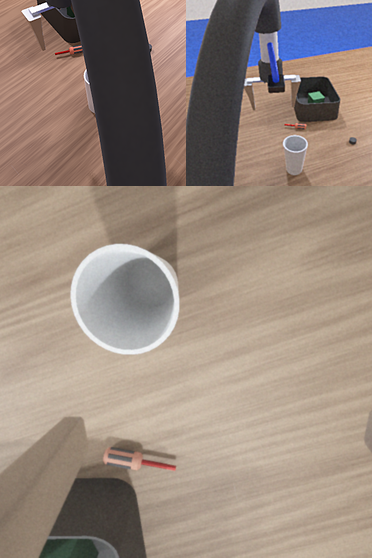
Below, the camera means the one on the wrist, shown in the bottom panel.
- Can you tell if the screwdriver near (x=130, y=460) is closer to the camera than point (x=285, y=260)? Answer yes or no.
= no
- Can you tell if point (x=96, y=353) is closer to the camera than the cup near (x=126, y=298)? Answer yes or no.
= no
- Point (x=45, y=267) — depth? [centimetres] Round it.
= 30
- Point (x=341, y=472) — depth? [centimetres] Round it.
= 37
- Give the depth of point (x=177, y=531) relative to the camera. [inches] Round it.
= 16
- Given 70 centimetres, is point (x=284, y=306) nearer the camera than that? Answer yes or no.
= yes
